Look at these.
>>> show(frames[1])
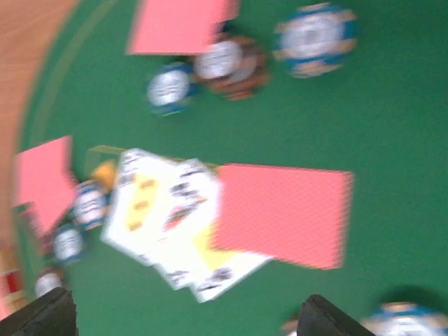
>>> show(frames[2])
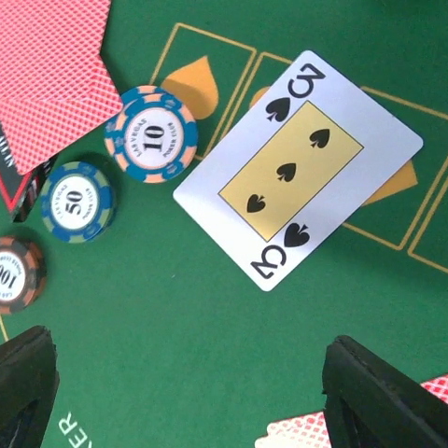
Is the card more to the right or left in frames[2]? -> Right.
